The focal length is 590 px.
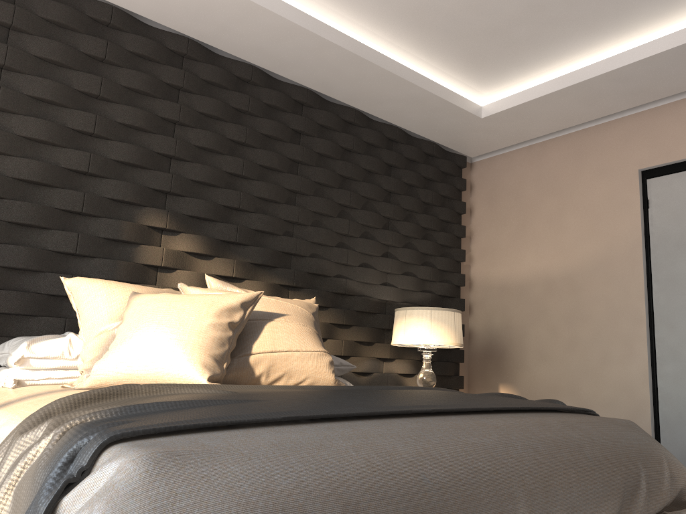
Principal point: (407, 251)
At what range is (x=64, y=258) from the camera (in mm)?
2743

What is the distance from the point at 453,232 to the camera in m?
4.71

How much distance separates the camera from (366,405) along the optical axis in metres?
1.47

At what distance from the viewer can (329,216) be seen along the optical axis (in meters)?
3.86

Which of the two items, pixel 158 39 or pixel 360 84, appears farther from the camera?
pixel 360 84

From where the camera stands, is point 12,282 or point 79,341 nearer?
point 79,341

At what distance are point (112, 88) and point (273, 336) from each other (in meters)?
1.65

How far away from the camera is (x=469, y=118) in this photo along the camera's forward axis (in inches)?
165

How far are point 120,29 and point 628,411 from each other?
12.0 feet

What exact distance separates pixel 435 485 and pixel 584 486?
1.81 ft

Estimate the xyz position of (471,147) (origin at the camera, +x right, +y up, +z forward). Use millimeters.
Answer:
(517, 834, 4743)

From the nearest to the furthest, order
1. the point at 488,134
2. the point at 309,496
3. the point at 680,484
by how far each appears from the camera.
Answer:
the point at 309,496
the point at 680,484
the point at 488,134

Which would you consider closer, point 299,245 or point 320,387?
point 320,387

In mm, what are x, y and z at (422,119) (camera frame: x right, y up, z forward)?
(106, 950, 4249)

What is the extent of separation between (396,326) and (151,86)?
1943mm

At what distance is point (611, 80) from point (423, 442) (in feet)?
9.81

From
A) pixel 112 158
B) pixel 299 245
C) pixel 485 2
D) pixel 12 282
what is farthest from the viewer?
pixel 299 245

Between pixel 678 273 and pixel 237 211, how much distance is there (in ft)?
8.93

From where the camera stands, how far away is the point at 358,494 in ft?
3.50

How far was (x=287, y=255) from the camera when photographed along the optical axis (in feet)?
11.8

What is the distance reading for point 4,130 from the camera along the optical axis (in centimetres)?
263

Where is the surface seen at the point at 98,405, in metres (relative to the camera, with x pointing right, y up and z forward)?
(-0.73, -0.36, 1.39)

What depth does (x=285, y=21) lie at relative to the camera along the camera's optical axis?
3.11m
